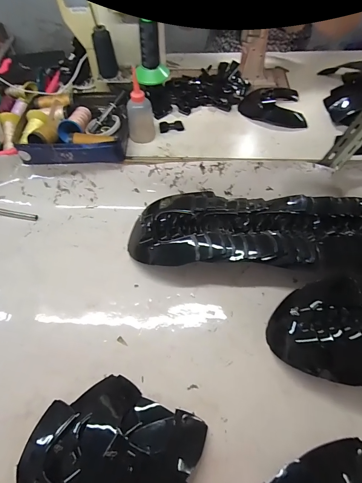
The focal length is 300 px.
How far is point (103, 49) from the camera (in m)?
0.723
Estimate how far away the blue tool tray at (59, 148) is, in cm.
74.3
